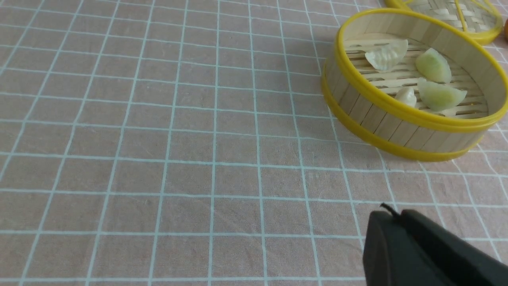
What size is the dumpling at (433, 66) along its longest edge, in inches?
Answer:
2.0 in
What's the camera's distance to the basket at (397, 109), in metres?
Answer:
0.374 m
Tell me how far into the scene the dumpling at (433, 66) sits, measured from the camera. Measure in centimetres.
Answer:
46.0 cm
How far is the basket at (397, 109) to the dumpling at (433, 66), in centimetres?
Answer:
13.3 cm
